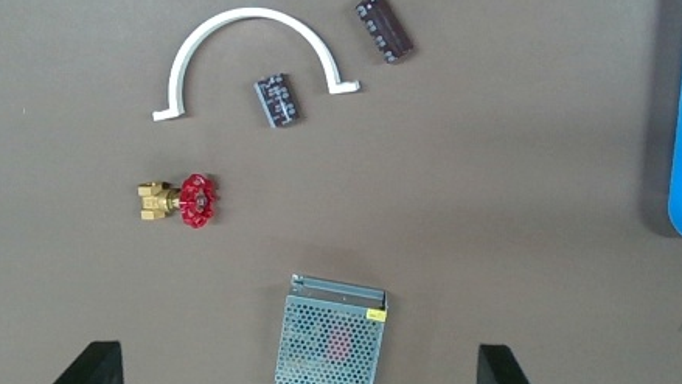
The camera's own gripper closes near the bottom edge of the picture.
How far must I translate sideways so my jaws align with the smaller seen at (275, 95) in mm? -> 48 to the left
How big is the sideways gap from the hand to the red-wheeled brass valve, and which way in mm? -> 128 to the left
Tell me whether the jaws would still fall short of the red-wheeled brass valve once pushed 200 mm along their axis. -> yes
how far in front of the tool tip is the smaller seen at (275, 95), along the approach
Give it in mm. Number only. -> 411
